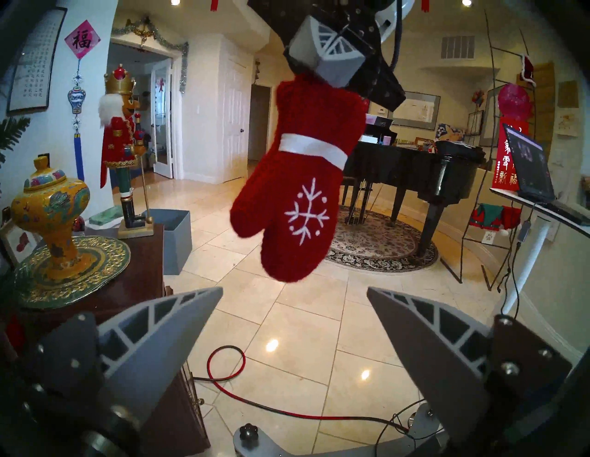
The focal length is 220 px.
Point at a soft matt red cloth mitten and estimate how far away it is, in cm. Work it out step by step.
Location: (287, 199)
Endpoints: (258, 164), (338, 194)
Apparent size = √((338 - 258)² + (194 - 164)²) = 85 px
Real size ≈ 5.8 cm
Depth = focal length · real size / apparent size = 220 · 5.8 / 85 = 15.0 cm
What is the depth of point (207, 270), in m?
1.53
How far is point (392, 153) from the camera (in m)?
1.65
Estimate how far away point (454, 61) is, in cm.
244.7
